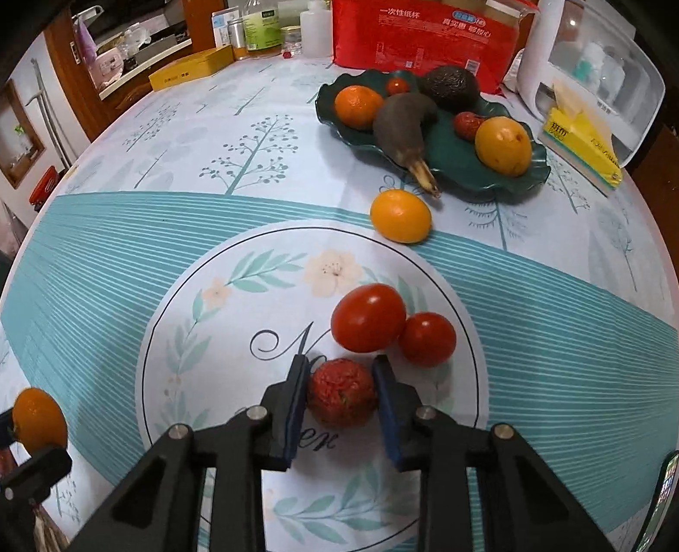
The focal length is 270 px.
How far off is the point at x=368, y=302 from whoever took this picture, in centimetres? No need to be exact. 11 centimetres
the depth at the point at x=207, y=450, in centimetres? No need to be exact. 6 centimetres
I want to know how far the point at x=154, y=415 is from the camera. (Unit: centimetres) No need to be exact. 11 centimetres
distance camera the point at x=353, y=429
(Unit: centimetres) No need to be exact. 11 centimetres
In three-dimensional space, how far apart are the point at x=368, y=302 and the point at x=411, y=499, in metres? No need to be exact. 0.10 metres
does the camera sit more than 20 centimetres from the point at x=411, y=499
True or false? false
